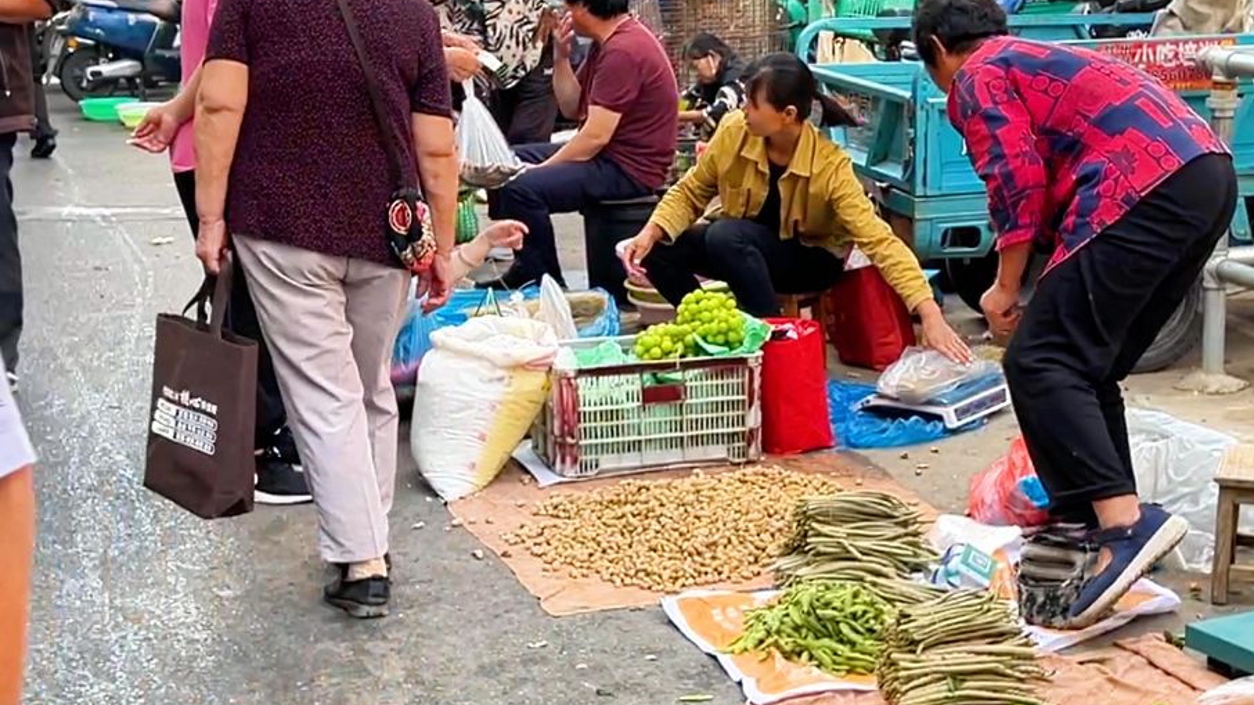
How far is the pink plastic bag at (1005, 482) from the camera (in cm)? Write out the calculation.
Opposite edges: (1018, 436), (1018, 527)
Physical span ≈ 27.9 cm
Apparent span = 527 − 436 = 91 px
Focal length ≈ 1720 px
Depth = focal length × physical span / apparent span = 1720 × 27.9 / 91 = 527.3 cm
